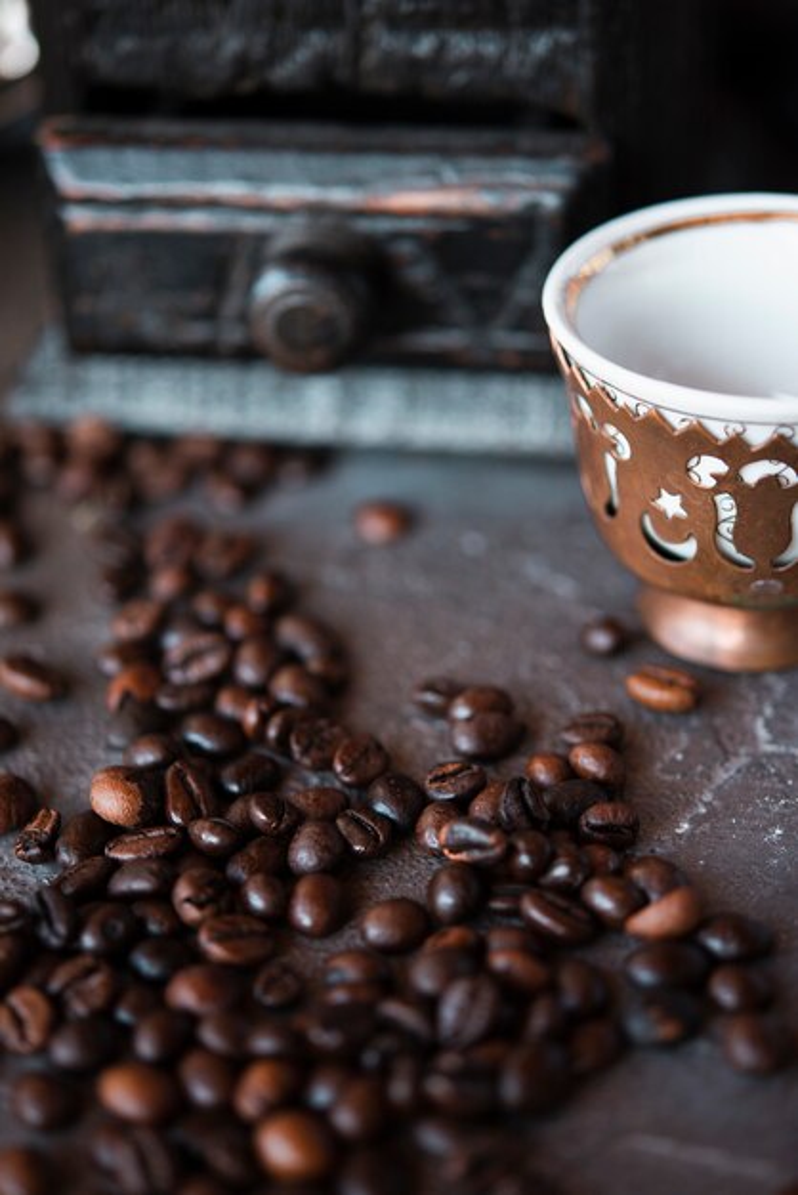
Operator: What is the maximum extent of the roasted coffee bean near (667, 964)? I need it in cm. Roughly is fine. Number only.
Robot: 1
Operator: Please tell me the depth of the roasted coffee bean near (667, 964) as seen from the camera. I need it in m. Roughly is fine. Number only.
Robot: 0.30
